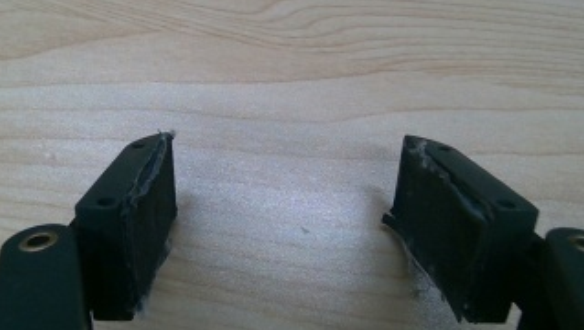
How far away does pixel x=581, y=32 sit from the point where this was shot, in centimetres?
around 15.4 centimetres
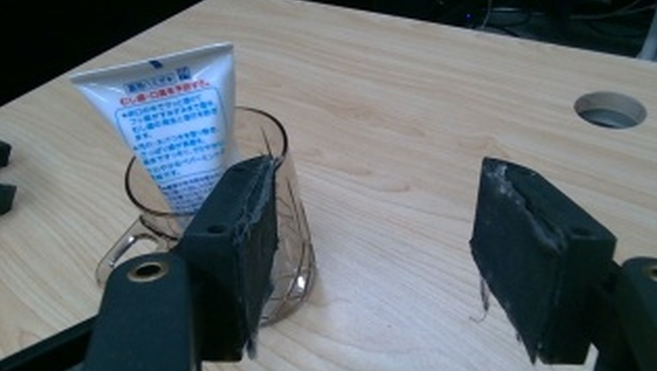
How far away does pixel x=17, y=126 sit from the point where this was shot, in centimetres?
around 46.9 centimetres
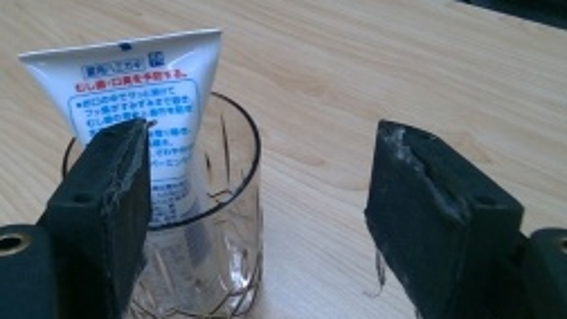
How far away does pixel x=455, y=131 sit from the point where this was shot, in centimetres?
around 33.5 centimetres
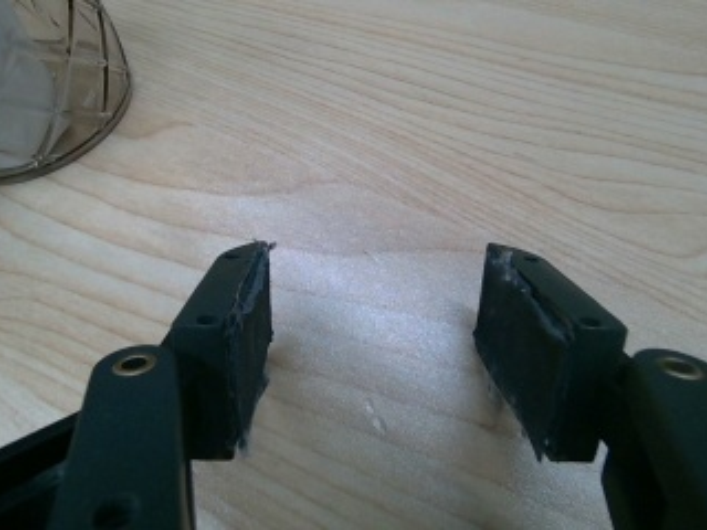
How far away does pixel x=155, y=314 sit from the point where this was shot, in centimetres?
around 11.7 centimetres
